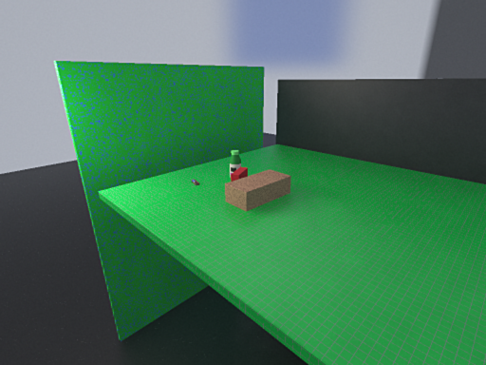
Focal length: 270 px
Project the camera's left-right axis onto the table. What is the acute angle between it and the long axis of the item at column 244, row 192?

42 degrees

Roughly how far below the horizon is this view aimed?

21 degrees

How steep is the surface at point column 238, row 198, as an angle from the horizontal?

90 degrees

